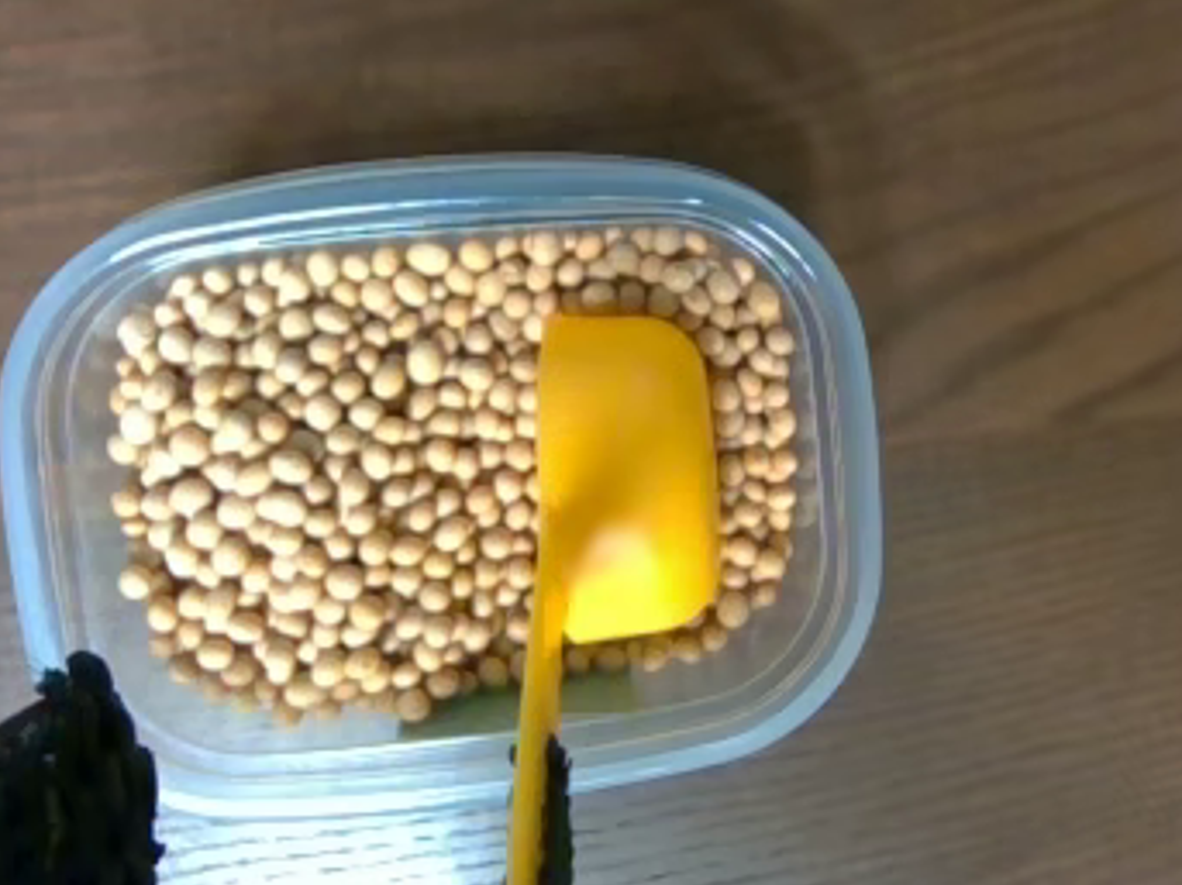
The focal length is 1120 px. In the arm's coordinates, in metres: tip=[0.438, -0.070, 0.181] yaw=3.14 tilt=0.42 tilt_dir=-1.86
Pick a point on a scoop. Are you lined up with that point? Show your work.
Scoop: at (622, 411)
Going straight down, the gripper lands at: (587, 509)
Gap right in the picture ≈ 0.007 m
Gap up in the picture ≈ 0.017 m
Picture right, in the arm's axes = (cos(yaw), sin(yaw)) = (cos(3.14), sin(3.14)) = (-1.000, 0.002)
Picture up, in the arm's axes = (-sin(yaw), cos(yaw)) = (-0.002, -1.000)
Move = gap right × picture right + gap up × picture up = 0.007 × (-1.000, 0.002) + 0.017 × (-0.002, -1.000) = (-0.007, -0.017) m
Target = tip + move = (0.438, -0.070) + (-0.007, -0.017) = (0.431, -0.087) m
Distance to move = √((-0.007)² + (-0.017)²) = 0.018 m
Lined up (within 0.02 m)? 0.018 < 0.02, so yes
